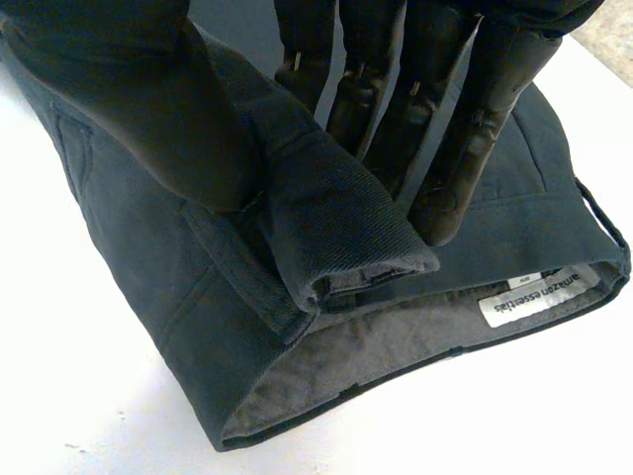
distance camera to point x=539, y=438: 204 millimetres
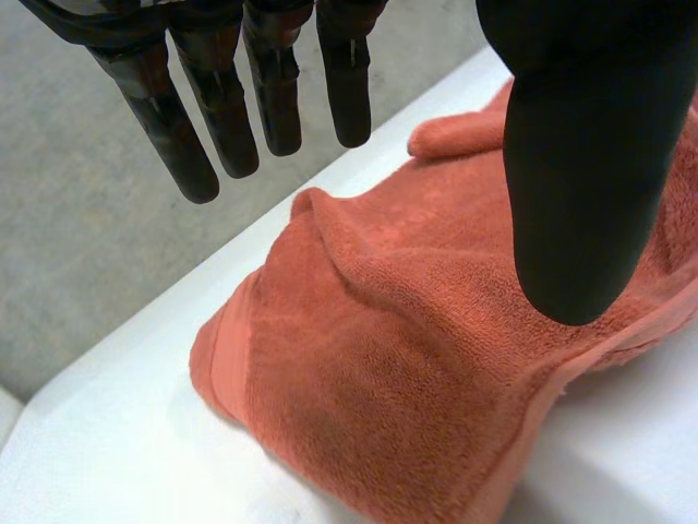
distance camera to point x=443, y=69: 827 millimetres
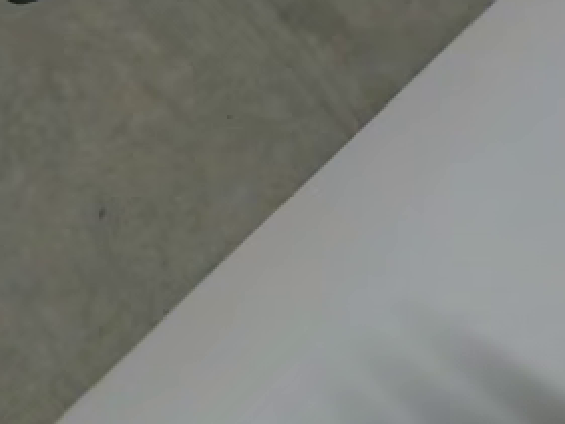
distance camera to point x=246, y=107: 665 millimetres
